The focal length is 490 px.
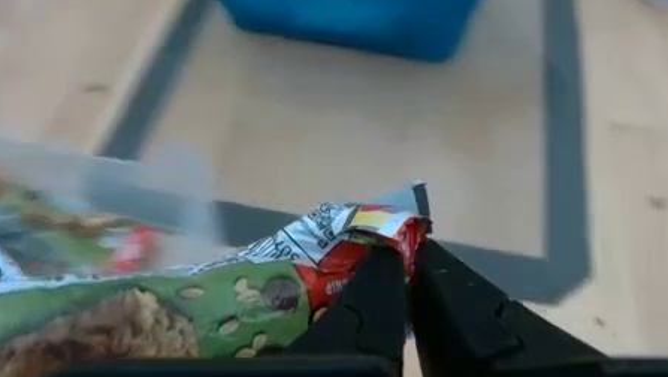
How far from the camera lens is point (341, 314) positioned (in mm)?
70

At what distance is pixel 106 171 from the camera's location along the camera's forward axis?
11.63 inches

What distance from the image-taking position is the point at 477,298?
74 mm

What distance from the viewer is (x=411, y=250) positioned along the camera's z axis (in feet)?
0.320

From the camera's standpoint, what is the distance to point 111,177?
0.961ft

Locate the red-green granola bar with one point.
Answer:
[102, 299]

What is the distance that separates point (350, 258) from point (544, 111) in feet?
0.826

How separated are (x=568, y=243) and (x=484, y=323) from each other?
0.226 meters

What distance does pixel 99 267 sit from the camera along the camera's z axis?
0.808ft

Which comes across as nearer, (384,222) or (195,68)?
(384,222)

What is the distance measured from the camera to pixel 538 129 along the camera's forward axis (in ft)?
0.987

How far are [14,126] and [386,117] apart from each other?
0.773 ft

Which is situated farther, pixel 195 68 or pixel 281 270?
pixel 195 68

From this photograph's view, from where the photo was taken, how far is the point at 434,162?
29.2 cm

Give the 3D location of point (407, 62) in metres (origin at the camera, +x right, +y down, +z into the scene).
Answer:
(0.051, -0.087, 0.331)

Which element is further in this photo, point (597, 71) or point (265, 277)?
point (597, 71)

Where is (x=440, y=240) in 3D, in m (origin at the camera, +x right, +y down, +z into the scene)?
(0.059, 0.028, 0.267)

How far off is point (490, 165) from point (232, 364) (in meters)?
0.274
